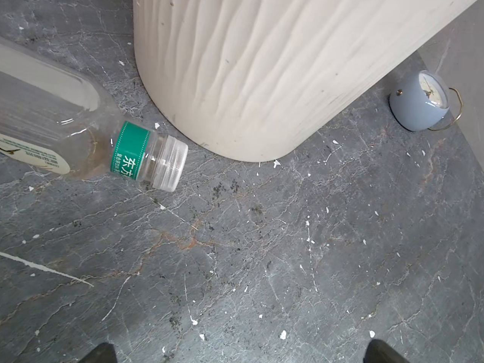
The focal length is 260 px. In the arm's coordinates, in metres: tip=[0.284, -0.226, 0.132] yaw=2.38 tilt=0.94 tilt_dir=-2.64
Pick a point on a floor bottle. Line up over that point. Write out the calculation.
Floor bottle: pixel (7, 104)
Going straight down, the gripper lands at: (179, 347)
Error right in the image ≈ -0.123 m
Error up in the image ≈ 0.125 m
Image right, in the arm's axes = (cos(yaw), sin(yaw)) = (cos(2.38), sin(2.38)) = (-0.724, 0.690)
Image up, in the arm's axes = (-sin(yaw), cos(yaw)) = (-0.690, -0.724)
Move = error right * image right + error up * image up = -0.123 * (-0.724, 0.690) + 0.125 * (-0.690, -0.724) = (0.003, -0.175) m
Target = tip + move = (0.284, -0.226) + (0.003, -0.175) = (0.287, -0.401) m
Length of the move = sqrt(0.003^2 + (-0.175)^2) = 0.175 m
Lined up before moving (within 0.02 m)? 0.175 >= 0.02, so no
